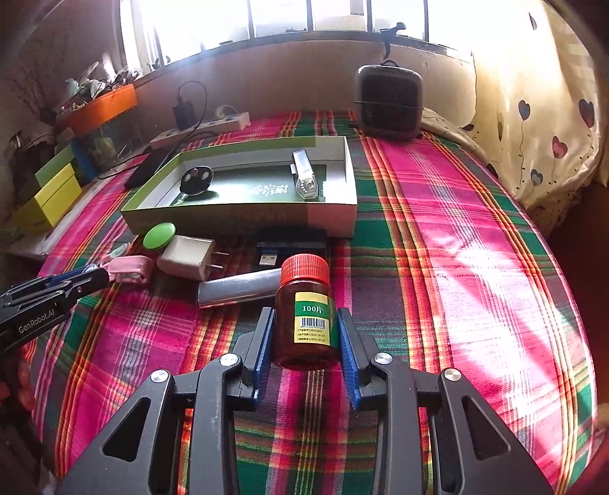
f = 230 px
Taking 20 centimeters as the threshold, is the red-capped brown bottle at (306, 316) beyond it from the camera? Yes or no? No.
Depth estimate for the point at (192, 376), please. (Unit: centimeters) 7.2 centimeters.
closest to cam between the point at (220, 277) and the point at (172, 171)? The point at (220, 277).
